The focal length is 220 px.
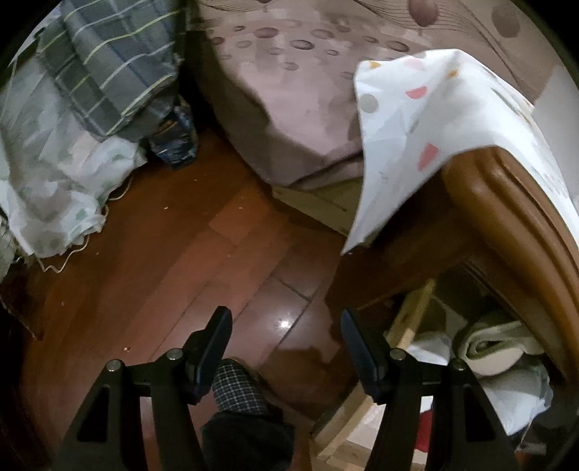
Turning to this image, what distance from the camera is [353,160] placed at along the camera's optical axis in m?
0.352

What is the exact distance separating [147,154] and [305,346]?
33.93 inches

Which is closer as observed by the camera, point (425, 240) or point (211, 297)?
point (425, 240)

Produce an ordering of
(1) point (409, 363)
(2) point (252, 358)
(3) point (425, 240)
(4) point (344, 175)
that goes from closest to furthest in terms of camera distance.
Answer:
(1) point (409, 363) < (3) point (425, 240) < (4) point (344, 175) < (2) point (252, 358)

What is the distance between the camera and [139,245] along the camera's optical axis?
581mm

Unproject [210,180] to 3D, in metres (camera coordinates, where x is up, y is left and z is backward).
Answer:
(0.219, 0.239, -0.662)

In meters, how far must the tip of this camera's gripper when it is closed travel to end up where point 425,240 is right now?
0.110

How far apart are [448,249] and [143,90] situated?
26.22 inches

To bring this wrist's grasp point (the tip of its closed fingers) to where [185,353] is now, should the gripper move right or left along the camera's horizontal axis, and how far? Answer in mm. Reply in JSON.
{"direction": "left", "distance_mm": 39}

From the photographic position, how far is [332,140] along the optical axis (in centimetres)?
36.6

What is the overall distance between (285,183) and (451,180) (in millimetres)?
420

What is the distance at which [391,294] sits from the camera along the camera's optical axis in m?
0.235

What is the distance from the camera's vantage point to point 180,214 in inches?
24.27

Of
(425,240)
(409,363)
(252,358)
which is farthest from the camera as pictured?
(252,358)

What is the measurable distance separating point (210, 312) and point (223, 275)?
97 millimetres

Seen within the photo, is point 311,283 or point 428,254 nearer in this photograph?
point 428,254

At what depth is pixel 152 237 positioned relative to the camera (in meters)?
0.590

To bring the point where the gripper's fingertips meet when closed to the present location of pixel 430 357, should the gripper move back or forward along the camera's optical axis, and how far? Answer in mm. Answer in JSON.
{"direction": "forward", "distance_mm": 51}

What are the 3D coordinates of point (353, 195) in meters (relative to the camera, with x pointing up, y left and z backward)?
(0.106, -0.137, -0.418)

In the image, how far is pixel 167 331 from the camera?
1.590 feet

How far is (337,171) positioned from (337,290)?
0.918 ft

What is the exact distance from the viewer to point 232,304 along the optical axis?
51.2 cm

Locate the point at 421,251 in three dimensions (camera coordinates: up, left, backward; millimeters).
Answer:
(-2, -105, -149)

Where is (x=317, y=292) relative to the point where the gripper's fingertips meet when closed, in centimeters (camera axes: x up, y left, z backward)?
(-6.9, -7.9, -38.9)

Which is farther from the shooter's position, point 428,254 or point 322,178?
point 322,178

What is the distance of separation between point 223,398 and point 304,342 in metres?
0.223

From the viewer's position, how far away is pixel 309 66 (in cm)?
31.8
